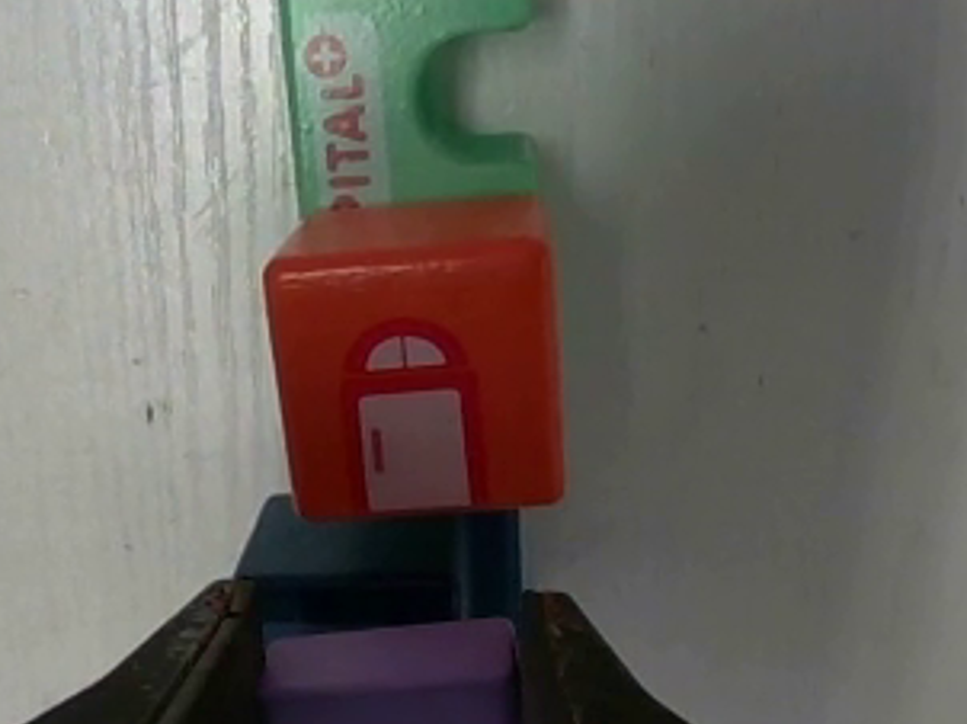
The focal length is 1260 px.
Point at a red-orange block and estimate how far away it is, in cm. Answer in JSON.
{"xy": [414, 337], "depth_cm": 13.1}
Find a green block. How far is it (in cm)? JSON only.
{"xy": [373, 30], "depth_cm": 14.8}
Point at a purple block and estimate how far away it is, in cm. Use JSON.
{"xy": [385, 722], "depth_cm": 14.2}
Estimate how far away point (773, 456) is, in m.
0.196
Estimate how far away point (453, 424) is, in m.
0.134
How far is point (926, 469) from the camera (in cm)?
19.6
